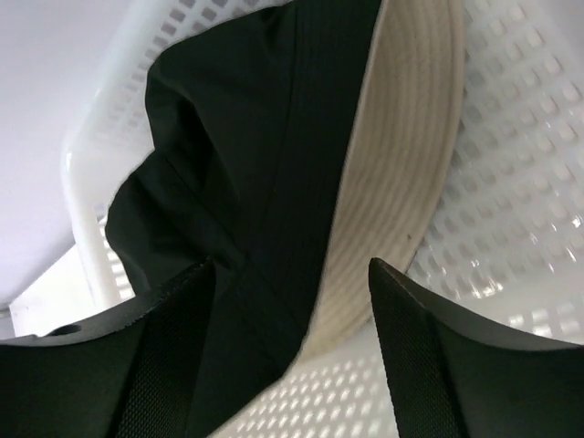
Right or left: which way to slide the gripper toward the beige brim at pixel x=411, y=102?

right

Looking down the gripper's axis, how far ahead of the tips is the beige brim at pixel x=411, y=102, in centimeters? Round it. Number only.

11

